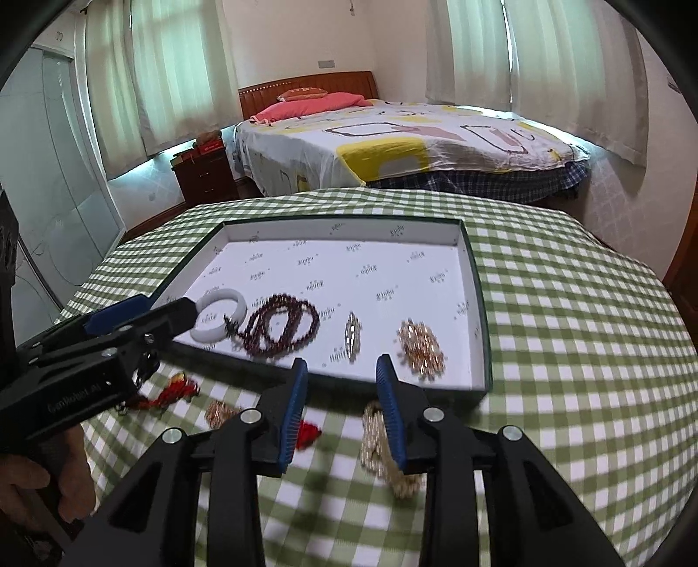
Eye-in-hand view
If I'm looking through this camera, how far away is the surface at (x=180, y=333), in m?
0.128 m

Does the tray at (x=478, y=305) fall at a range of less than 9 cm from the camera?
no

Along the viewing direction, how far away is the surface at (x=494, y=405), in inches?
6.2 in

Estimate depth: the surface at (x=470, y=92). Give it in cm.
121.3 cm

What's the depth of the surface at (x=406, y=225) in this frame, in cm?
29.9 cm

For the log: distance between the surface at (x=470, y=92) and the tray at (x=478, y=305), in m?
1.878 m

